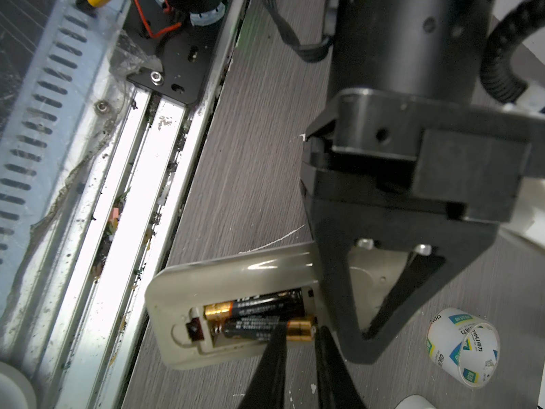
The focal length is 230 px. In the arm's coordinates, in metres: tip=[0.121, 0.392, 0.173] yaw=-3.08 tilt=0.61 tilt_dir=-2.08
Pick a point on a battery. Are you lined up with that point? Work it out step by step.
Battery: at (282, 304)
Spot straight below the gripper: (300, 338)
Offset right in the image ≈ -0.003 m
Offset up in the image ≈ 0.008 m
Image right, in the arm's axes = (cos(yaw), sin(yaw)) = (cos(-3.08), sin(-3.08)) = (-0.998, -0.062)
Image up, in the arm's axes = (-sin(yaw), cos(yaw)) = (0.062, -0.998)
Move = offset right × image right + offset up × image up = -0.003 × (-0.998, -0.062) + 0.008 × (0.062, -0.998) = (0.003, -0.008) m
Target = tip + move = (0.121, 0.392) + (0.003, -0.008) = (0.124, 0.384) m
Distance to move = √(0.003² + (-0.008)²) = 0.009 m
Lined up (within 0.02 m)? 0.009 < 0.02, so yes
